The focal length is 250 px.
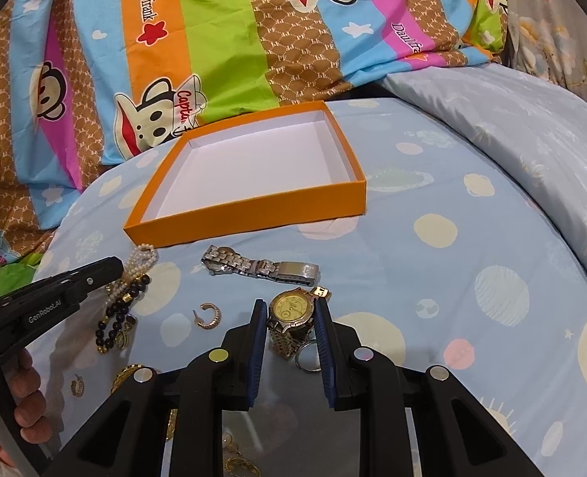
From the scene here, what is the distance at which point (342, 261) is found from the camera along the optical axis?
0.165 m

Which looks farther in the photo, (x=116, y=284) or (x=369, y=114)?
(x=369, y=114)

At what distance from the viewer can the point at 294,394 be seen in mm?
112

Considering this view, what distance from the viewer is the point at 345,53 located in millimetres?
379

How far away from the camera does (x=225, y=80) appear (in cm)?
40.8

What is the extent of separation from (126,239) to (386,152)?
29.8 centimetres

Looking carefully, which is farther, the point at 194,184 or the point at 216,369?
the point at 194,184

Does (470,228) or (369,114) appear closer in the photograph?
(470,228)

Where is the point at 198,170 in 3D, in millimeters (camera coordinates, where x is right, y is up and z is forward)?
(-118, 86, 290)

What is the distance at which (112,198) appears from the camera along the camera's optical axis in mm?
305

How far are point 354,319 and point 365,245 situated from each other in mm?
56

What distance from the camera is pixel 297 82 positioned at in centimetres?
41.3

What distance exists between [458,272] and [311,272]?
0.100 m

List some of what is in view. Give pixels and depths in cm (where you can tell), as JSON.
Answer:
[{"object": "silver ring", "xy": [308, 358]}, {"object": "silver watch", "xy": [260, 266], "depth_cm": 16.6}, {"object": "gold watch", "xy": [292, 306], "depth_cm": 11.7}, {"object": "black bead bracelet", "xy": [122, 312]}, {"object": "empty orange box", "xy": [249, 217], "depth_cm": 18.8}, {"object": "gold hoop earring", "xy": [210, 316]}]

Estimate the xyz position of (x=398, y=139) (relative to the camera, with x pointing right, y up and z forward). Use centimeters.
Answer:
(12.5, 11.9, 26.4)

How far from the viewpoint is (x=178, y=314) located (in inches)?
6.22

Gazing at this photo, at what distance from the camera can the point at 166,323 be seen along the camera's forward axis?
0.505ft

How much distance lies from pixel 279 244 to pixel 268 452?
0.139 meters
